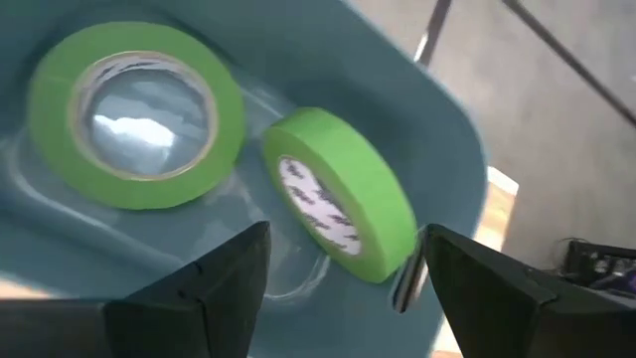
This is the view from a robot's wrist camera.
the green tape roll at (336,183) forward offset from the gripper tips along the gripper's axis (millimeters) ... 55
